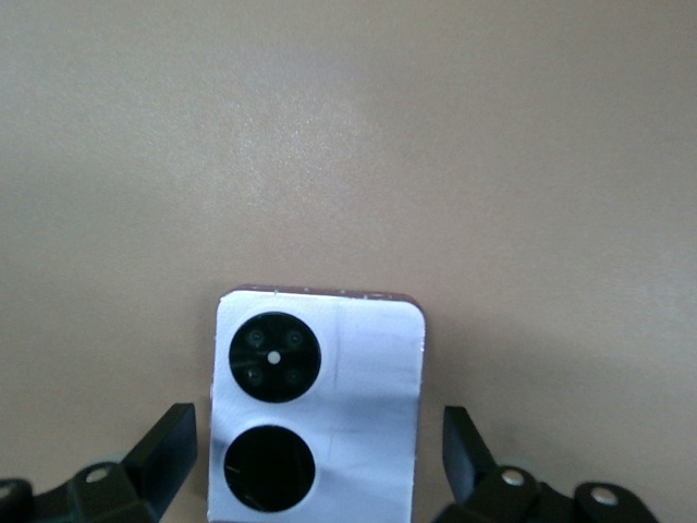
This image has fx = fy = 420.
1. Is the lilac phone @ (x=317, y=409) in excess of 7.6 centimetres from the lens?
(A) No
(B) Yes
(B)
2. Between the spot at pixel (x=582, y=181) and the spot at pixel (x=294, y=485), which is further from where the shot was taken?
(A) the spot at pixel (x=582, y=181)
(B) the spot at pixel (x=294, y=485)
(A)
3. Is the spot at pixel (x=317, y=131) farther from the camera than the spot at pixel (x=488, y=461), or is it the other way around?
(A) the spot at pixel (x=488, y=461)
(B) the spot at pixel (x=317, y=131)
(B)
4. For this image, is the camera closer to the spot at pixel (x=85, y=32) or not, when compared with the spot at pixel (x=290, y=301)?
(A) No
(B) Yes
(A)
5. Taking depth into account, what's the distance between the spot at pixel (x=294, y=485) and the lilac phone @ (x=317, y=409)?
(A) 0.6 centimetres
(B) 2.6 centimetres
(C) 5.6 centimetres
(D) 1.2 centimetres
(B)
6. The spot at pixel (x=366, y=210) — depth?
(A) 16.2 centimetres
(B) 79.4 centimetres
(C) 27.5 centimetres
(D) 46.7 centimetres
(A)
